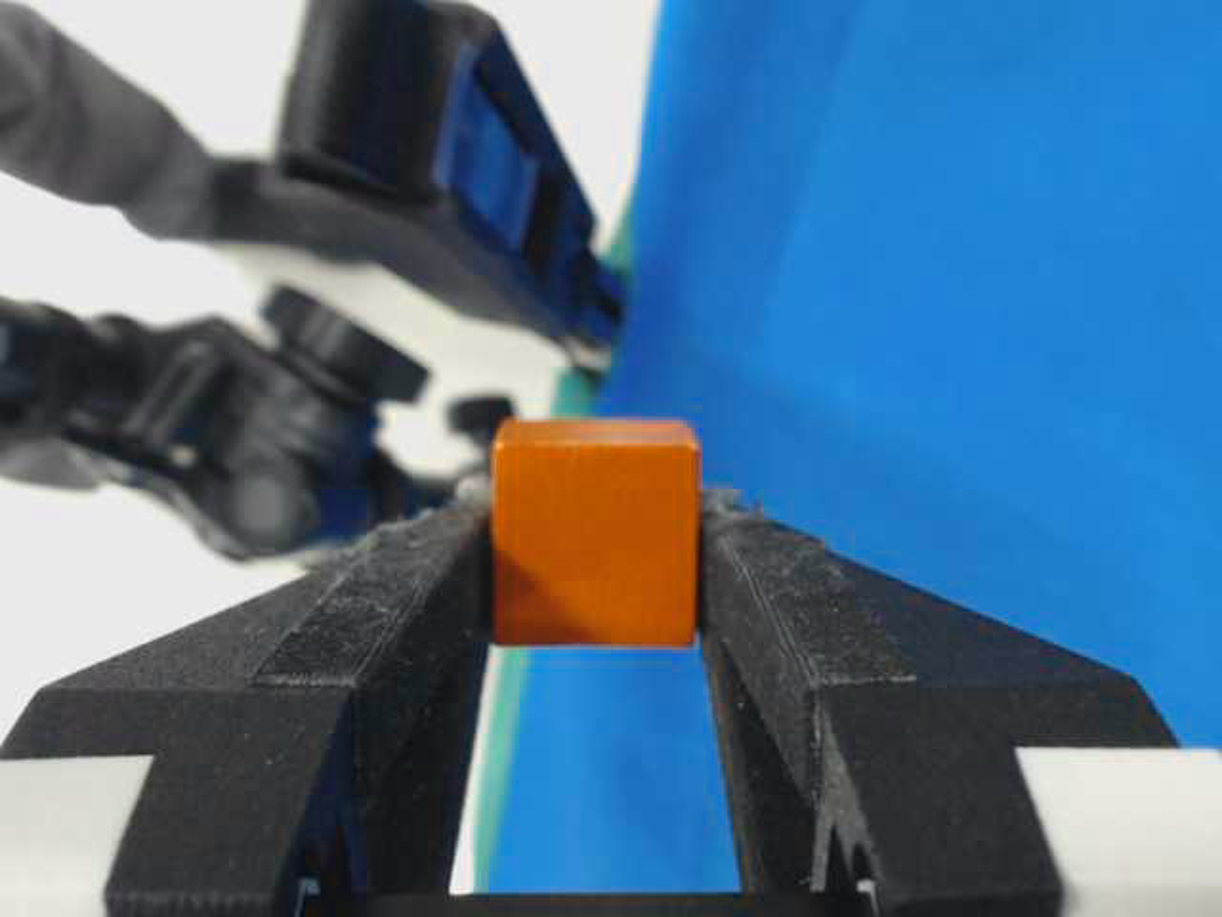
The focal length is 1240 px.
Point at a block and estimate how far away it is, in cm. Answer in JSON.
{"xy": [596, 507], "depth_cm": 15.1}
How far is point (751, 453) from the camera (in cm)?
40.9
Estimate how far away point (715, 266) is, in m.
0.41
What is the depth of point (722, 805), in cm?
40.0
